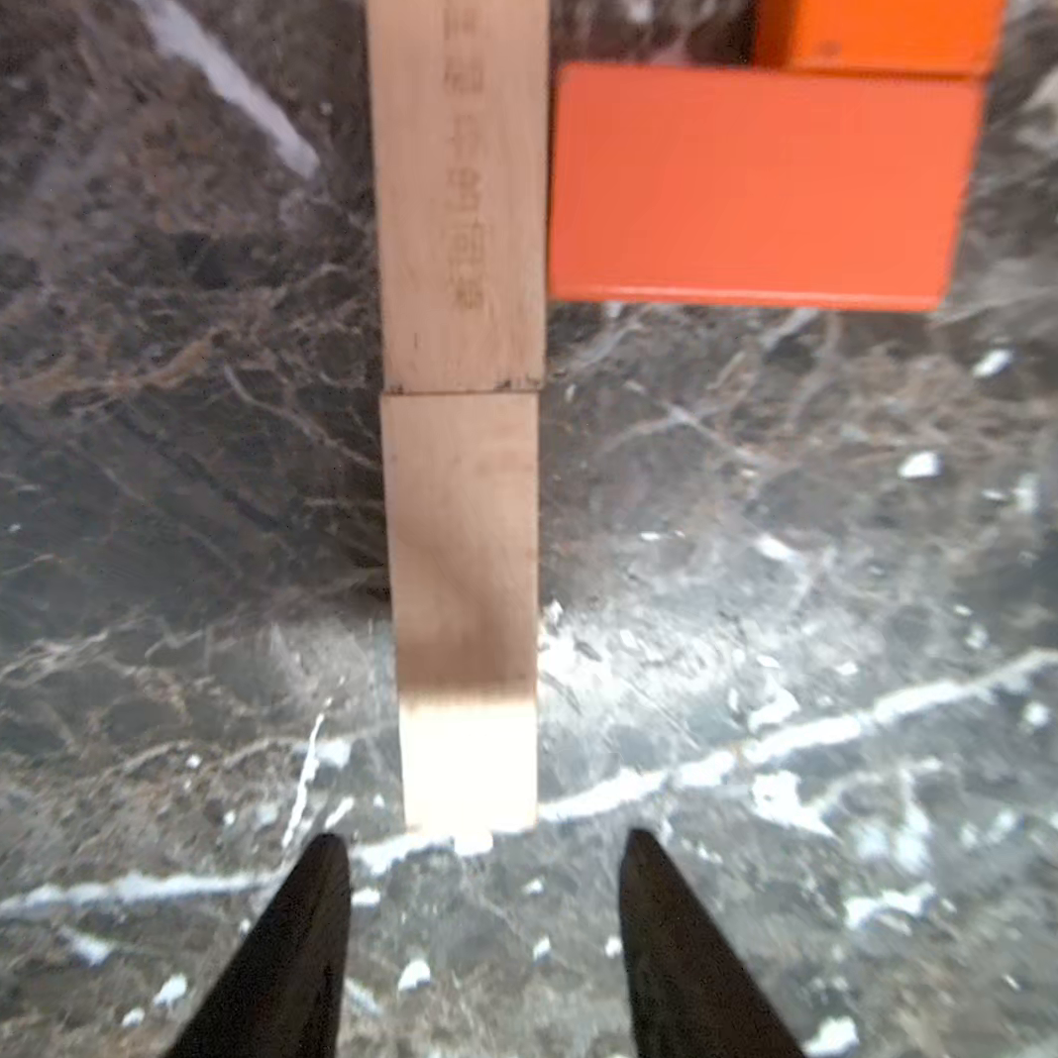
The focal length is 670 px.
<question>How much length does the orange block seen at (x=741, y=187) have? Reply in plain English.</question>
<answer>The estimate for the length of the orange block seen at (x=741, y=187) is 2.3 in.</answer>
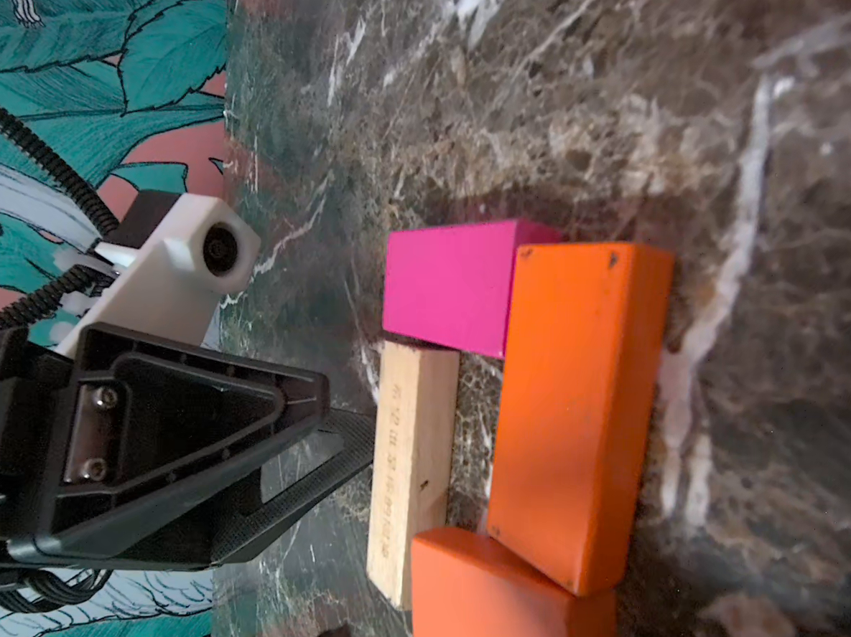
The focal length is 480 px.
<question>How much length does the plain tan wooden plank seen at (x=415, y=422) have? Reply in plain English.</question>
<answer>The estimate for the length of the plain tan wooden plank seen at (x=415, y=422) is 2.9 in.</answer>
